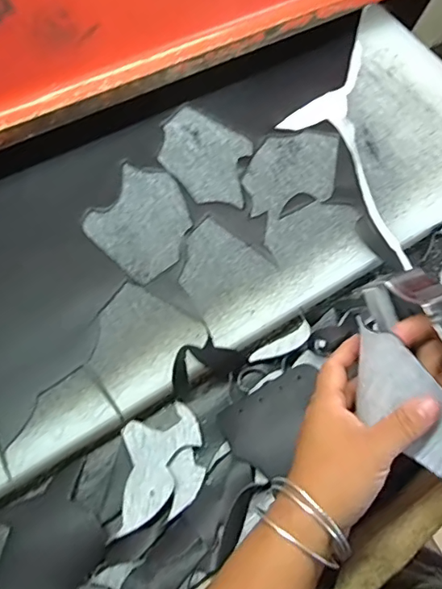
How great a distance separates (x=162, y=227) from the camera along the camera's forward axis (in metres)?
0.52

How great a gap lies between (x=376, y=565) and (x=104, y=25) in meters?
0.53

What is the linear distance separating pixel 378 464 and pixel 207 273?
0.816 feet

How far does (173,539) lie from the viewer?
0.43 metres

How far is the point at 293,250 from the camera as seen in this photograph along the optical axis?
0.51 m

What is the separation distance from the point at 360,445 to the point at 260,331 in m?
0.17

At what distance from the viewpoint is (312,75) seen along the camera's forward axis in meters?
0.64

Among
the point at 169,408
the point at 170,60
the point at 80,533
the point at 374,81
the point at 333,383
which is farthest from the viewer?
the point at 374,81

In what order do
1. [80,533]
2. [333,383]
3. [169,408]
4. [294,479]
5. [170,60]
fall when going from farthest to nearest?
[170,60] → [169,408] → [80,533] → [333,383] → [294,479]

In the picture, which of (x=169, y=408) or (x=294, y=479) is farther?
(x=169, y=408)

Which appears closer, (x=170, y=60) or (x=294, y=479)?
(x=294, y=479)

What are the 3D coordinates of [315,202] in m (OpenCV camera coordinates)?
(0.106, -0.103, 0.537)

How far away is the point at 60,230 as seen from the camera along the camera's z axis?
1.682 ft

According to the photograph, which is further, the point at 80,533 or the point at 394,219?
the point at 394,219

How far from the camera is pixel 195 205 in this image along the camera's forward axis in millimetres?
530

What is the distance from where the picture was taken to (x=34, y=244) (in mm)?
506

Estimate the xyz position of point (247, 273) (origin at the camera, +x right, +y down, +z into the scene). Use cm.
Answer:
(2.7, -2.2, 49.9)

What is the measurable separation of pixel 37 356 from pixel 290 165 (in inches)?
12.90

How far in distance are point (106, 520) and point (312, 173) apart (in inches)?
15.52

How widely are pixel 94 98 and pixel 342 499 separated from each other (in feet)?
1.43

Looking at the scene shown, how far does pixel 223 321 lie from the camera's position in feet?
1.57

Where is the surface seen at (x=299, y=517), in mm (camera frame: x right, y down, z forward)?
(49, 135, 311)

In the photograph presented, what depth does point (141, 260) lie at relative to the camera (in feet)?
1.65
